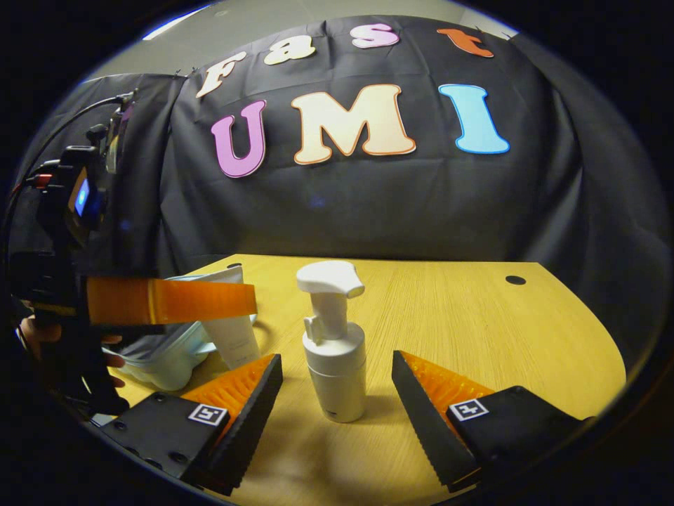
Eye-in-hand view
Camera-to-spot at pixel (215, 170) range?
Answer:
Estimated at 31.3 inches.
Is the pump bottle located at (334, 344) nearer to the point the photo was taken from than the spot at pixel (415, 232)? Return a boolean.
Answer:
True
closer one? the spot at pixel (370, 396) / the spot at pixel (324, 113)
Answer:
The spot at pixel (370, 396) is nearer.
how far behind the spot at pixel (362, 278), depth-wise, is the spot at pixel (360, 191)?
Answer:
My estimate is 3.6 inches.
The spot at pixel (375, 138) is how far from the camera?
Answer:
I'd say 23.3 inches.
